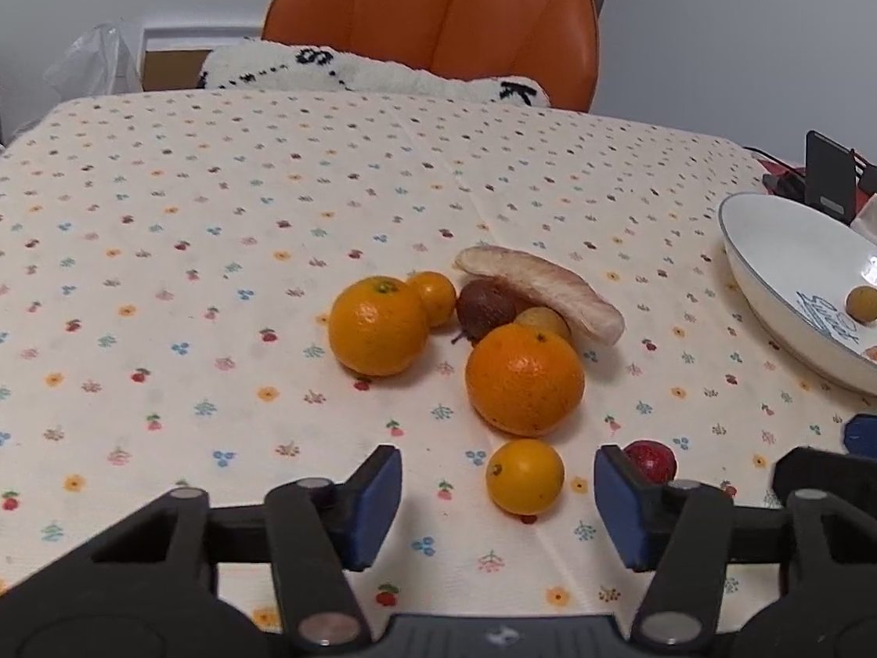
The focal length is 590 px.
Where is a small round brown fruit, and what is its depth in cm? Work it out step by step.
Pixel: (482, 307)
Edges: (459, 319), (508, 292)
Size in pixels = √((508 − 459)² + (319 − 292)²) = 56 px
Actual size ≈ 2.4 cm
Depth = focal length × actual size / size in pixels = 590 × 2.4 / 56 = 25.3 cm
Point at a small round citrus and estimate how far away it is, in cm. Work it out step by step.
Pixel: (378, 321)
Edges: (327, 326), (427, 326)
Size in pixels = 427 − 327 = 100 px
Actual size ≈ 3.7 cm
Depth = focal length × actual size / size in pixels = 590 × 3.7 / 100 = 21.8 cm
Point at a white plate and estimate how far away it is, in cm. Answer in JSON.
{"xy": [795, 265], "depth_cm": 38.4}
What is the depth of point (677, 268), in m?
0.349
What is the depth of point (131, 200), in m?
0.273
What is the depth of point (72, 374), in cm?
17.8
